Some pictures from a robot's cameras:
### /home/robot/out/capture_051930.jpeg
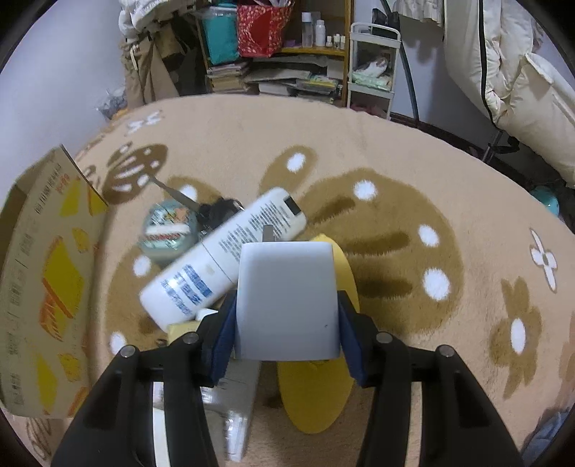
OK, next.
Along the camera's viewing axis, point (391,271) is 6 in out.
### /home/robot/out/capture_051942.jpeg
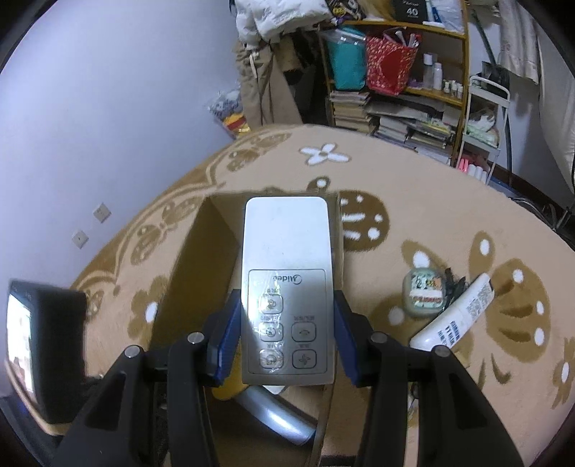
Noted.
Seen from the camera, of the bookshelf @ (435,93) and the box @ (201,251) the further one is the bookshelf.
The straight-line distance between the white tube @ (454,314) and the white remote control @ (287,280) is 8 in.
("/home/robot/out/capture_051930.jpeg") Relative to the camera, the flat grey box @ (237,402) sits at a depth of 4 in.
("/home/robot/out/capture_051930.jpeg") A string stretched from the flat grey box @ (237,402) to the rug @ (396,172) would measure 9 in.
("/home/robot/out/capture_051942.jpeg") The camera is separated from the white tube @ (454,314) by 7 in.
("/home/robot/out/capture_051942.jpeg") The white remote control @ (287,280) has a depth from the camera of 4 in.
